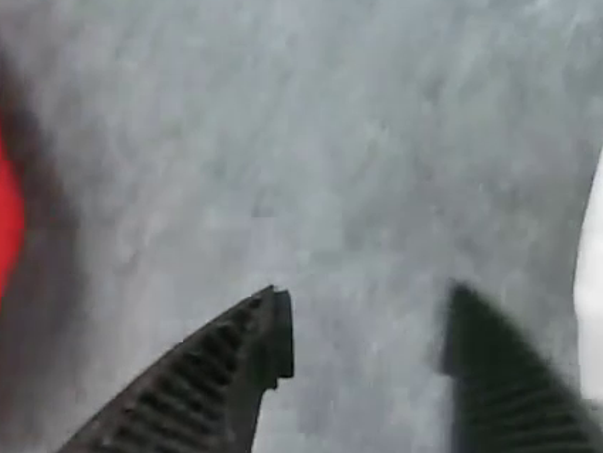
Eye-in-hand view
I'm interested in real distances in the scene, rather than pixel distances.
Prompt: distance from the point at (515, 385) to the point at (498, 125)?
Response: approx 0.055 m

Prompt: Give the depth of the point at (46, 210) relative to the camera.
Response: It's about 0.142 m away.

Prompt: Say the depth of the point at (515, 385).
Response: It's about 0.101 m away.

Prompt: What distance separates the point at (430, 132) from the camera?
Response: That's 0.131 m.

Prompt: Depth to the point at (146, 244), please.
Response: 0.143 m or so.

